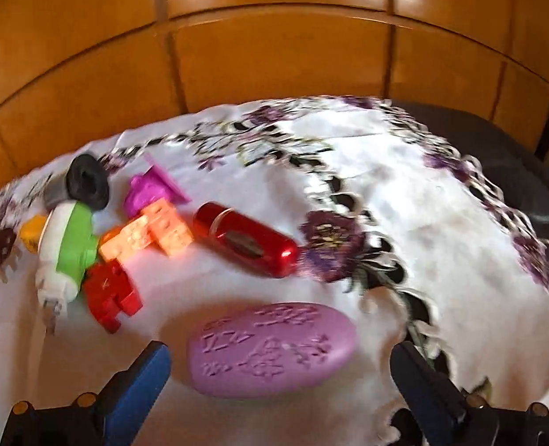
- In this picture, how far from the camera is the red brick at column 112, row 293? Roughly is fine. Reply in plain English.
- Looks like 133 mm.
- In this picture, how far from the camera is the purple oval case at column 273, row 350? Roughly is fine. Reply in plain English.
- Looks like 94 mm.
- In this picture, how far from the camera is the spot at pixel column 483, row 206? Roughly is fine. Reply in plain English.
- Looks like 198 mm.
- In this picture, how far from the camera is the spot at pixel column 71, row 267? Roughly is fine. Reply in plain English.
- Looks like 129 mm.
